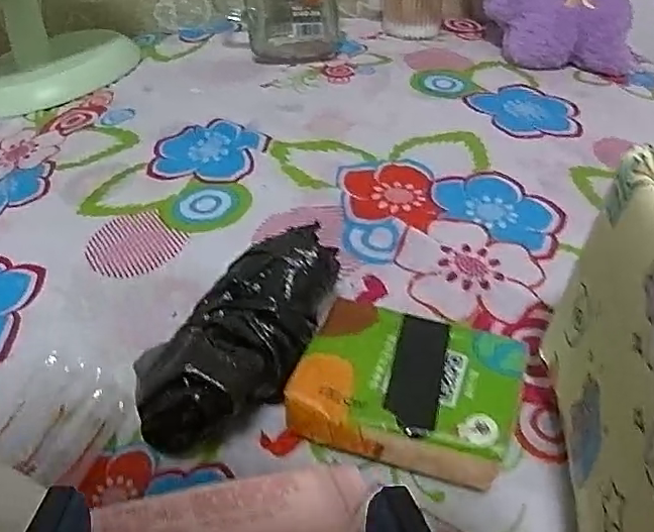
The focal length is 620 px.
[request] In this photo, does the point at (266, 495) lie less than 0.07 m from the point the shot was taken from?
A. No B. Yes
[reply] A. No
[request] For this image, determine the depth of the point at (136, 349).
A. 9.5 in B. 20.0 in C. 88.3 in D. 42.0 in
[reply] A. 9.5 in
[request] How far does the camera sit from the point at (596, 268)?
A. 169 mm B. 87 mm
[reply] A. 169 mm
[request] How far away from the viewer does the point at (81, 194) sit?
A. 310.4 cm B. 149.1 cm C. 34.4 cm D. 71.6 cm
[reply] C. 34.4 cm
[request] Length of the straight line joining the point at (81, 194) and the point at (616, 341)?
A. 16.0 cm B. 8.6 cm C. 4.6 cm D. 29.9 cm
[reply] D. 29.9 cm
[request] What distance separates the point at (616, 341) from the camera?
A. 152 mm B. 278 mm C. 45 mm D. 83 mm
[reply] A. 152 mm
